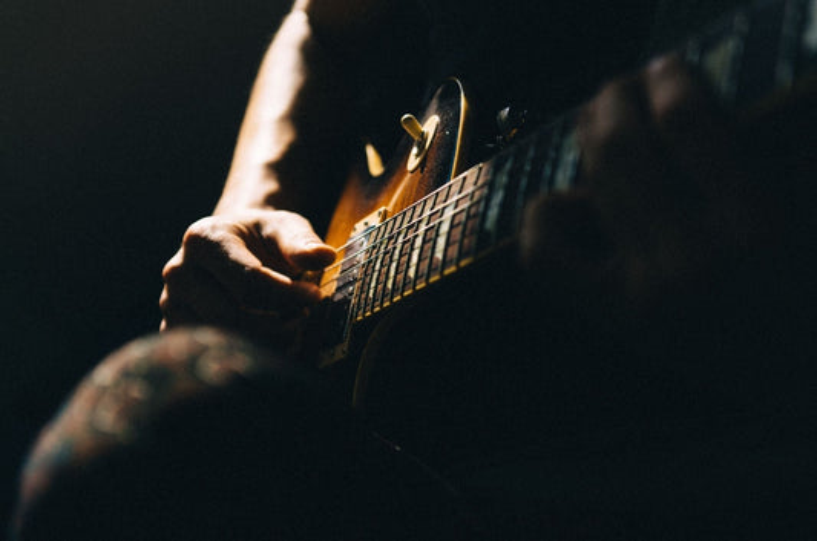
Along the viewing axis, the spot at (534, 445) lies beyond the spot at (184, 460) by 13cm.
The camera's distance to the guitar body at (379, 207) comes out to 40cm.
The segment joining the guitar body at (379, 207) and the spot at (534, 445) has a length of 16cm.
The spot at (502, 400) appears at a camera distance of 33cm.
The camera sees the spot at (543, 411) at a depth of 32cm.
In the real scene, the spot at (184, 460) and the spot at (502, 400) are separated by 17cm, point to point.
